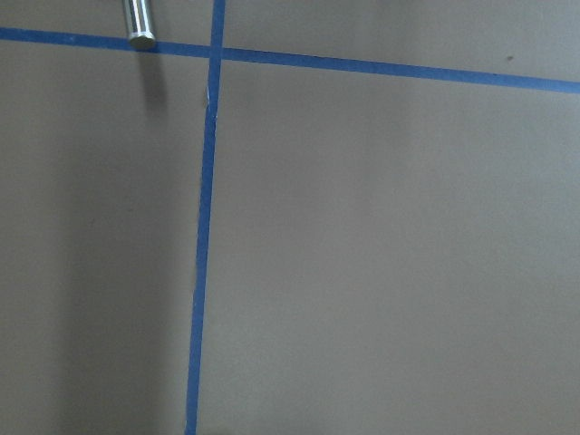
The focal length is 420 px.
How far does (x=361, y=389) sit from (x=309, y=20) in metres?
0.330

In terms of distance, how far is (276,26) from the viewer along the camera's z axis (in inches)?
14.17

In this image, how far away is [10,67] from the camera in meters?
0.344

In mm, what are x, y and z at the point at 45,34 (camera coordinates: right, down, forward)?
(-203, -150, 345)

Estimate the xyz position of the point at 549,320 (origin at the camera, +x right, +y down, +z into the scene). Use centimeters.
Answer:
(24.2, 9.7, 39.0)

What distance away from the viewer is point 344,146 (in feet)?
1.210

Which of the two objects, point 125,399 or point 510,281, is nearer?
point 125,399

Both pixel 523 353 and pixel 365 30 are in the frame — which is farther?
pixel 523 353

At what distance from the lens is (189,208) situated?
36.0 centimetres

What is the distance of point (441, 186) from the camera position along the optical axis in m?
0.377

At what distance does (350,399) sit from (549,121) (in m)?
0.311

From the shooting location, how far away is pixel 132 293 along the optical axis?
35.9 cm

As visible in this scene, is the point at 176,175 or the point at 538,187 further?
the point at 538,187

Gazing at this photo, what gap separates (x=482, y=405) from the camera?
0.389 metres

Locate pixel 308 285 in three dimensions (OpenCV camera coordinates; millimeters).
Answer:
(15, 61, 371)

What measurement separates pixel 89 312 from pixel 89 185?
0.108 meters

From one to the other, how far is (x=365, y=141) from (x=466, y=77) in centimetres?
10.8

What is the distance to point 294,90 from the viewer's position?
363mm

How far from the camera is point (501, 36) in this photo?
376 millimetres

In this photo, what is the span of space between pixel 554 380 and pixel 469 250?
150 mm

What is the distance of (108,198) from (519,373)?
0.404 meters
